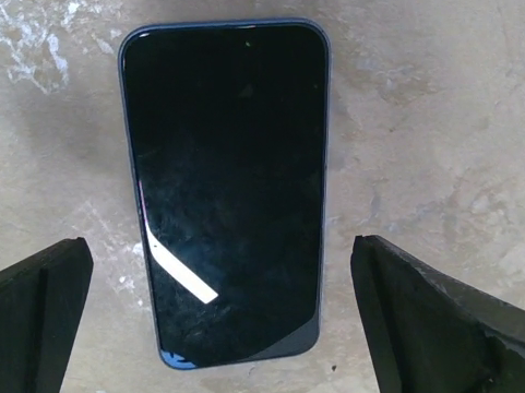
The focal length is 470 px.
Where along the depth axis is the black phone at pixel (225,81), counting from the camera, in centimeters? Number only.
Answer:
16.0
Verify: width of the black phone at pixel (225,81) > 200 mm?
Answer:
no
